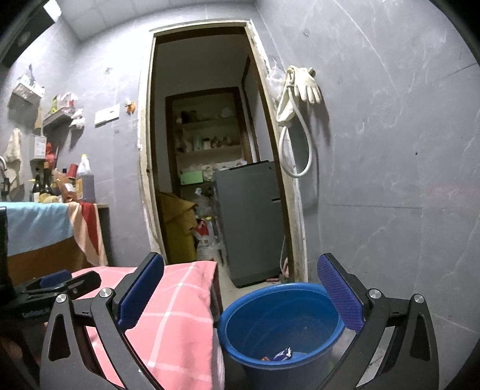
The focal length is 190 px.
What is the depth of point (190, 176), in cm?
194.9
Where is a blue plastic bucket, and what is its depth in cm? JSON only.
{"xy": [297, 316], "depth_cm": 41.8}
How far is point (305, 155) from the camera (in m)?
0.888
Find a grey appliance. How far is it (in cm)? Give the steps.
Position in the image: (247, 194)
Edge pixels: (242, 165), (260, 281)
Size in pixels = sqrt((260 - 242)^2 + (281 - 165)^2) = 117 px
Actual size: about 83.9 cm
Distance from the camera = focal length * actual size / size in pixels = 190 * 83.9 / 117 = 136.2 cm
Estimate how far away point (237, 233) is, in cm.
122.6
